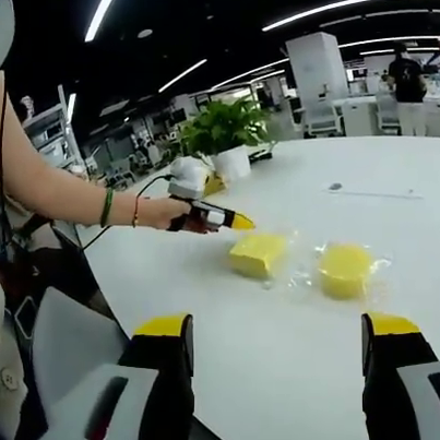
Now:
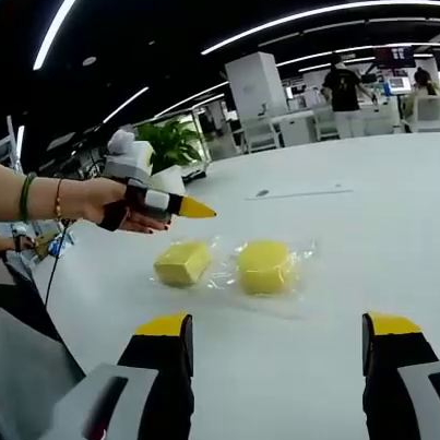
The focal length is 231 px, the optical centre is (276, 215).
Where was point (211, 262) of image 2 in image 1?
[289, 259]
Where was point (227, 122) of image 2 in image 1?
[286, 99]
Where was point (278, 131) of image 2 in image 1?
[340, 114]
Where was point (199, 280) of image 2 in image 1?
[277, 276]
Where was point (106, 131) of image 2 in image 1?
[162, 100]
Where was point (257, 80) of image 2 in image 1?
[318, 60]
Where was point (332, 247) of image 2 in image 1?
[405, 259]
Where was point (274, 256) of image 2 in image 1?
[358, 264]
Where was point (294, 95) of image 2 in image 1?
[355, 78]
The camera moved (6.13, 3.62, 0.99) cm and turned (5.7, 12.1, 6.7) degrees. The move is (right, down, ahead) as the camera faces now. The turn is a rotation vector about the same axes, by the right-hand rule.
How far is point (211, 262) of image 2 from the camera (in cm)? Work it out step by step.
Match in image 1: (289, 259)
Lens distortion: small
With the camera's turn undone = (289, 259) rotated by (-5.7, -12.1, -6.7) degrees = (246, 285)
Disparity in x = 246 − 211 = 35 px
Pixels from centre = 246 − 276 = -30 px
Depth = (focal length × move right − pixels from centre × move ahead) ÷ disparity = (231 × 6.13 − (-30) × 0.99) ÷ 35 = (1416.03 − (-29.7)) ÷ 35 = 1445.73 ÷ 35 = 41.3 cm
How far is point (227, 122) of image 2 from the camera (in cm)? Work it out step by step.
Match in image 1: (286, 99)
Lens distortion: too large to triangulate
Depth ≈ 541.2 cm
